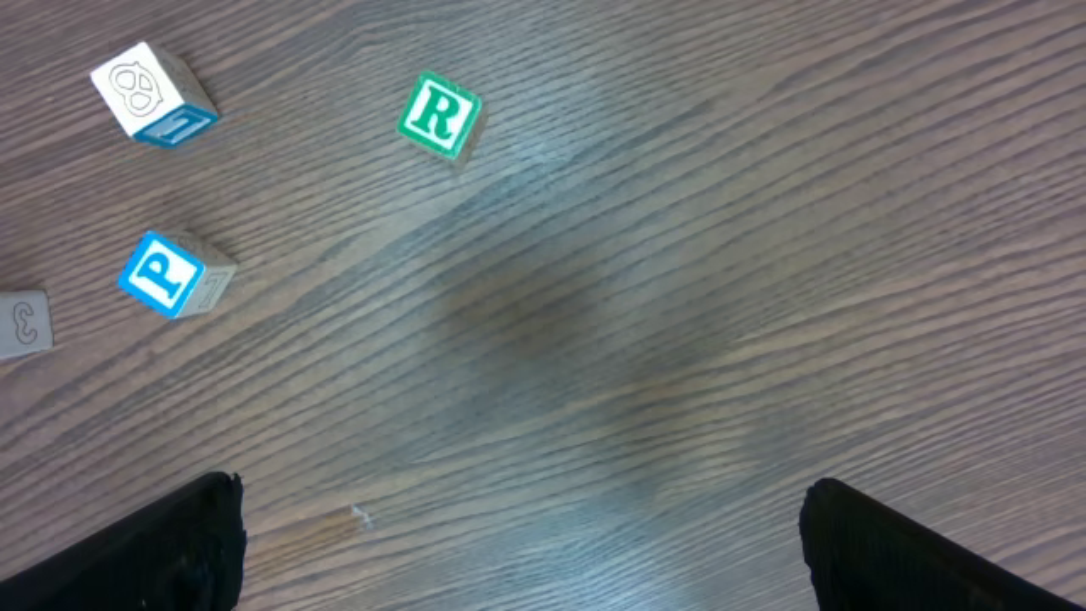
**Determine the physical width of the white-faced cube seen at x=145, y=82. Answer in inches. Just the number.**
1.5

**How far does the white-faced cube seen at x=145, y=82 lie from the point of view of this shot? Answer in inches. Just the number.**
9.1

